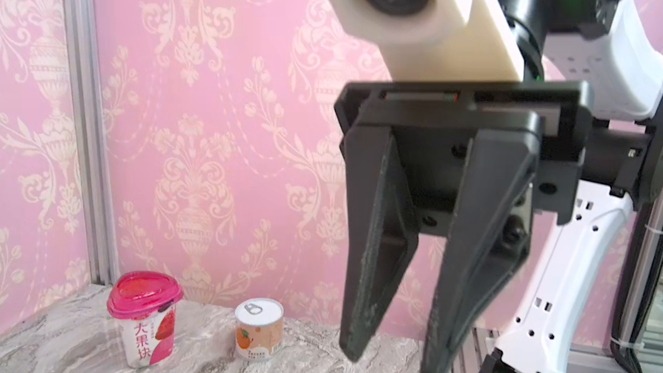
Width-wise, the small can located at column 261, row 312 comes in at 6.9 cm.
Seen from the camera, the small can located at column 261, row 312 lies at a depth of 63.3 cm.
